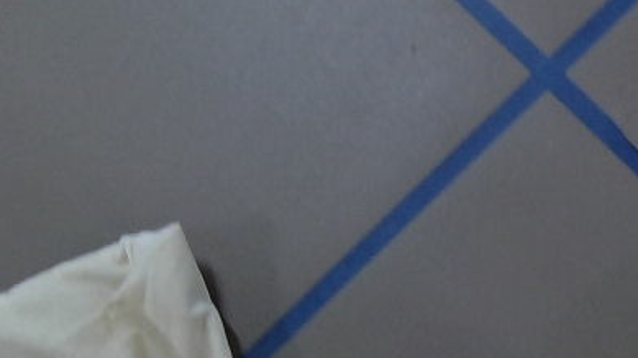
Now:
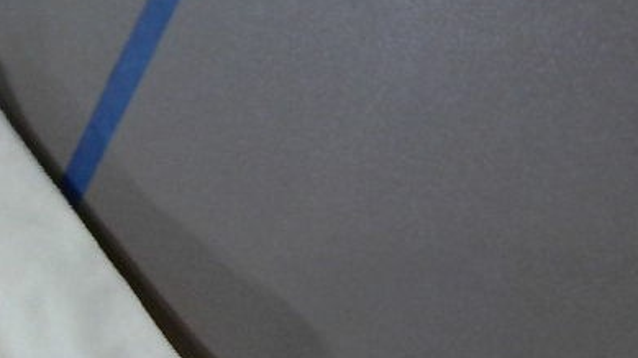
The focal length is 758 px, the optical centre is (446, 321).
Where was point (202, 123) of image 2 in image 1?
[386, 326]
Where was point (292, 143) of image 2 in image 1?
[446, 356]
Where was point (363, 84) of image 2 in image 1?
[497, 336]
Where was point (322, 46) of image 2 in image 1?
[476, 307]
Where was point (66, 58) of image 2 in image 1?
[289, 252]
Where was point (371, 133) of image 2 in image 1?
out of view
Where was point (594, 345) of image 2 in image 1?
out of view
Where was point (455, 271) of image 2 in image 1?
out of view
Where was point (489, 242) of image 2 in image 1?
out of view
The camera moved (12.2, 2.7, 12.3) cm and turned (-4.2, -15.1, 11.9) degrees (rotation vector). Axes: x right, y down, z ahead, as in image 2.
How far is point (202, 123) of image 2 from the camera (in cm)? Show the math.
Same point in image 1: (386, 326)
Lens distortion: small
Corrected for the turn = (386, 326) rotated by (4.2, 15.1, -11.9) degrees = (583, 262)
Shift in x = 583 - 202 = 381 px
Pixels from centre = 583 - 446 = 137 px
Depth = (focal length * move right - pixels from centre * move ahead) / shift = (758 * 12.2 - 137 * 12.3) / 381 = (9247.6 - 1685.1) / 381 = 7562.5 / 381 = 19.8 cm
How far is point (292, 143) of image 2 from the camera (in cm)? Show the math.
Same point in image 1: (446, 356)
Lens distortion: small
Corrected for the turn = (446, 356) rotated by (4.2, 15.1, -11.9) degrees = (651, 279)
Shift in x = 651 - 292 = 359 px
Pixels from centre = 651 - 446 = 205 px
Depth = (focal length * move right - pixels from centre * move ahead) / shift = (758 * 12.2 - 205 * 12.3) / 359 = (9247.6 - 2521.5) / 359 = 6726.1 / 359 = 18.7 cm
